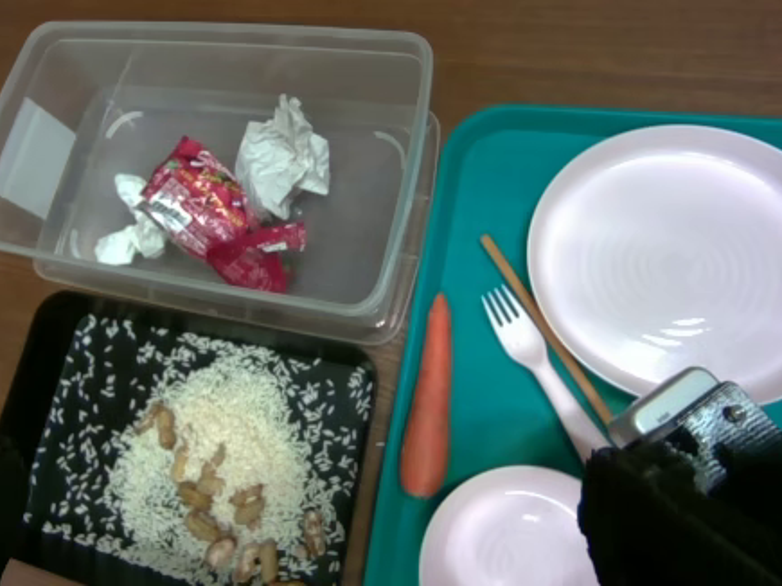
Input: Which half of the photo should I crop off to keep the part of the plate at (696, 254), right or left?
Output: Left
Input: Which direction of camera yaw, left or right, would bring the plate at (696, 254) closer to the middle of the image?
Output: Right
